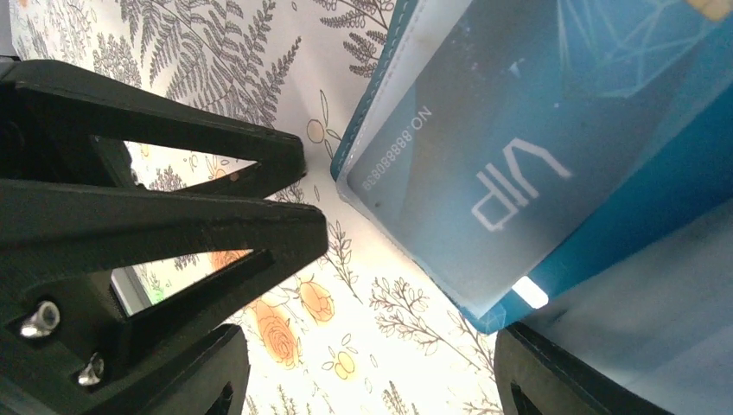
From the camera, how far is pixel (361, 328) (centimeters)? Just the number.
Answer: 13.4
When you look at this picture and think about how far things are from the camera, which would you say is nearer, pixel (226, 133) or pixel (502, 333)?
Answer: pixel (502, 333)
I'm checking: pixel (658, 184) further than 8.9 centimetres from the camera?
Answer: No.
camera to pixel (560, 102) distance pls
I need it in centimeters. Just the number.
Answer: 6.5
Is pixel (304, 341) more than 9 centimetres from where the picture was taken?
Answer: Yes.
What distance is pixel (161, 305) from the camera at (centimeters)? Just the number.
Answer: 10.0
